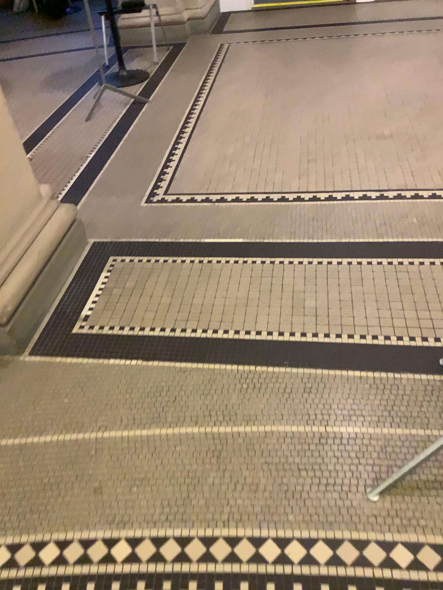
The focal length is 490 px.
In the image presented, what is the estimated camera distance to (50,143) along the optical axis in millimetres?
3332

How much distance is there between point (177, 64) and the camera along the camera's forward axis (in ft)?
14.9

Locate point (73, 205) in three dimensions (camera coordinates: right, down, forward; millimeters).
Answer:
(-779, -444, 2594)

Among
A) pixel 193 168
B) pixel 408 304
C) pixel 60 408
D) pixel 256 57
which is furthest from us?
pixel 256 57

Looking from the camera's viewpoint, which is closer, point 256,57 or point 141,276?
point 141,276

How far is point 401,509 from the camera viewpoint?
1.24 m

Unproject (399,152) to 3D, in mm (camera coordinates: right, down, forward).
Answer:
(997, -763, 2725)

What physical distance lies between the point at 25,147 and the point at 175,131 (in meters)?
1.02

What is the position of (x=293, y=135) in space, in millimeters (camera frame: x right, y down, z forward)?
(449, -947, 3023)

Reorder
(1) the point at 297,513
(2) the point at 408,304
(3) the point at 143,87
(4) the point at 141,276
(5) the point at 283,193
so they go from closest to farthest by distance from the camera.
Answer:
(1) the point at 297,513
(2) the point at 408,304
(4) the point at 141,276
(5) the point at 283,193
(3) the point at 143,87

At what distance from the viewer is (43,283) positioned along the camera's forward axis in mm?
1951

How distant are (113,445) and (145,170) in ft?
5.94

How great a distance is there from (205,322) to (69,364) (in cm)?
51

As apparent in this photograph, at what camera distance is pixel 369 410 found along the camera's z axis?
147cm

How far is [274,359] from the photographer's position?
5.50 ft

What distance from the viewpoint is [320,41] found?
4.64 metres

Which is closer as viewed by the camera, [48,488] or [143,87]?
[48,488]

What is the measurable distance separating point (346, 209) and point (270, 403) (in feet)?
3.89

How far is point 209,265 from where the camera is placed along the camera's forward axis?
210 cm

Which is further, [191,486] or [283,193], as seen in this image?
[283,193]

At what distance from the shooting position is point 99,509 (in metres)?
1.31

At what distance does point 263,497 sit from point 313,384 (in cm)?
41

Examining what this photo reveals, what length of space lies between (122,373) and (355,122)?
7.50 ft
